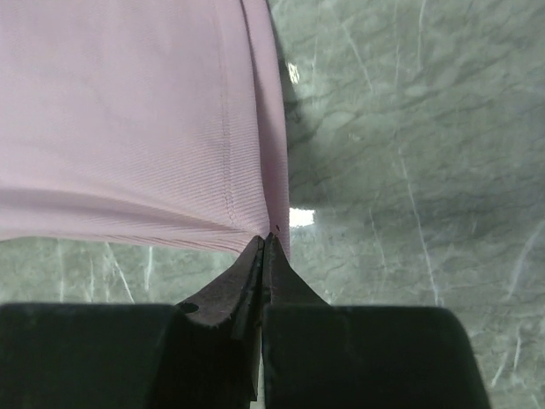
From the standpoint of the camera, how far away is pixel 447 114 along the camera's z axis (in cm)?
16.3

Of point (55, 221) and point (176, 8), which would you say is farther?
point (55, 221)

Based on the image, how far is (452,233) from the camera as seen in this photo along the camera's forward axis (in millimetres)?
177

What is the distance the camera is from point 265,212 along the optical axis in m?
0.165

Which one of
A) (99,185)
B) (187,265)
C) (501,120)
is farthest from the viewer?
(187,265)

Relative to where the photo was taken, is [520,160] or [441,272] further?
[441,272]

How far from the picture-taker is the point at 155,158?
0.613 ft

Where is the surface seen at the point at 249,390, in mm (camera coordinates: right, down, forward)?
(-5, 43, 79)

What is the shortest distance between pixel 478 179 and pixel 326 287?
0.101m

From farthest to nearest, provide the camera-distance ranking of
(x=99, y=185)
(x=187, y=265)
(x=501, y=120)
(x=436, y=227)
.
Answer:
(x=187, y=265) > (x=99, y=185) > (x=436, y=227) > (x=501, y=120)

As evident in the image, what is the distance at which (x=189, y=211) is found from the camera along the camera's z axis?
187 mm

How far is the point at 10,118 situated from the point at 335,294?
9.23 inches

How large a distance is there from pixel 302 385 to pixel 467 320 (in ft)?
0.640

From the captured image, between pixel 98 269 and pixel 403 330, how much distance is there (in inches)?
10.75

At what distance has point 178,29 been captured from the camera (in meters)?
0.182

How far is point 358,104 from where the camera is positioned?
0.572 feet

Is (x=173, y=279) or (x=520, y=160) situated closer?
(x=520, y=160)

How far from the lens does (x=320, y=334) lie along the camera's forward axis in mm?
32

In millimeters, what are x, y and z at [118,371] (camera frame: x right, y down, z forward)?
(-14, 15, 30)

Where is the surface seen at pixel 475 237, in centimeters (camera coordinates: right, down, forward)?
(10.4, 1.7, 17.4)

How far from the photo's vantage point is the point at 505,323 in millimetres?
181

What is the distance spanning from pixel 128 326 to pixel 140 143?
173mm

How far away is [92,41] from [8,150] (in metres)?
0.095
